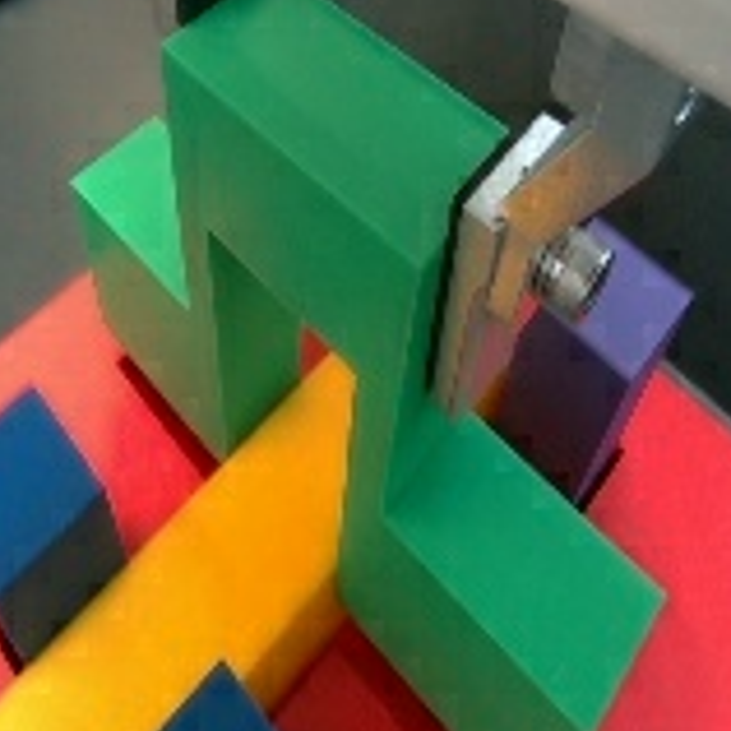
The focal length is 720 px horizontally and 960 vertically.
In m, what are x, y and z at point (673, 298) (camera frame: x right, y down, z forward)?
(0.079, -0.013, 0.194)

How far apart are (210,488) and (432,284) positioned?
3.70 inches

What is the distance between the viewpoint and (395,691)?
8.06 inches

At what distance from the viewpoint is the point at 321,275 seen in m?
0.124

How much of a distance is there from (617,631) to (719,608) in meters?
0.093

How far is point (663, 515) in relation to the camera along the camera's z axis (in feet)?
0.744

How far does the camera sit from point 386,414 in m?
0.129

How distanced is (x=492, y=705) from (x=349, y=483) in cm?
4.5

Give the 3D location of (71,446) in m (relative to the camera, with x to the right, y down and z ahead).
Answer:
(-0.066, 0.014, 0.157)

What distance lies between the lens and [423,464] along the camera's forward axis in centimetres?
15.5

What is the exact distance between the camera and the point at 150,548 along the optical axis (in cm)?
17.6

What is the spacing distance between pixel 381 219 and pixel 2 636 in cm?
15.4

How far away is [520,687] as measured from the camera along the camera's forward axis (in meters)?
0.138

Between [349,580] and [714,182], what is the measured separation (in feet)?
0.660

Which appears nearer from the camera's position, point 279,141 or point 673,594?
point 279,141

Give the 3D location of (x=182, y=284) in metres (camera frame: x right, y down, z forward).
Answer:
(-0.044, -0.015, 0.172)

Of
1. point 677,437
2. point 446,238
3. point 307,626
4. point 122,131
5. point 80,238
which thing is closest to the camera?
point 446,238

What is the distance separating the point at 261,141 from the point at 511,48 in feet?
0.798

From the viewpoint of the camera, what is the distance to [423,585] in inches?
5.81

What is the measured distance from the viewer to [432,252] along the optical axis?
108 mm

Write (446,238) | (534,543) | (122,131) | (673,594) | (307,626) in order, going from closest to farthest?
(446,238) → (534,543) → (307,626) → (673,594) → (122,131)

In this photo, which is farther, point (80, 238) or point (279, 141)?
point (80, 238)

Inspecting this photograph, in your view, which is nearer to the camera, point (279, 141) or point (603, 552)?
point (279, 141)
